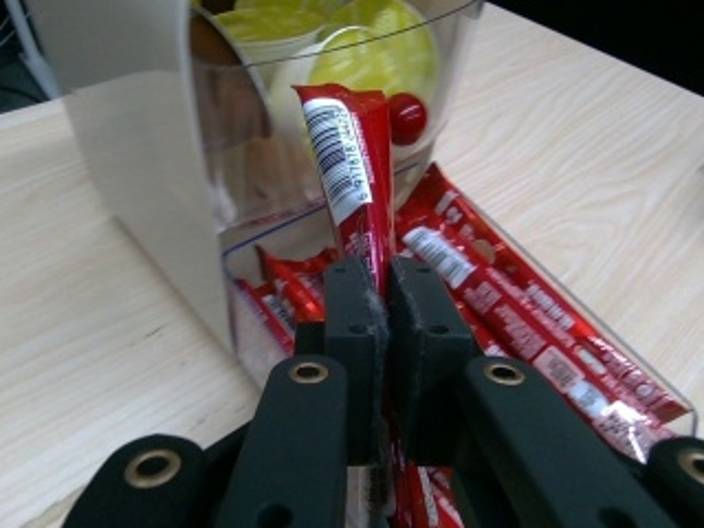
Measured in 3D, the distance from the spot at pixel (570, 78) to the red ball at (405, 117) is 43.6 cm.
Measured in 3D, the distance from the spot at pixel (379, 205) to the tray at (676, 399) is 16.2 cm.
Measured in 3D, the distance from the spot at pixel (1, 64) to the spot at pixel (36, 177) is 156.4 cm.
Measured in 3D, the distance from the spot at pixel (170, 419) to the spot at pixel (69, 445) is 4.4 cm.
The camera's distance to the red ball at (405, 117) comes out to 15.6 cm.
